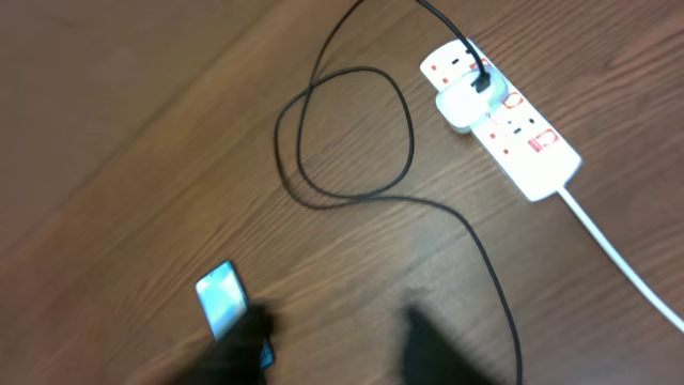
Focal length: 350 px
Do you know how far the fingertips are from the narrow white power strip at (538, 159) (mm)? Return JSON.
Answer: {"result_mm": 336}
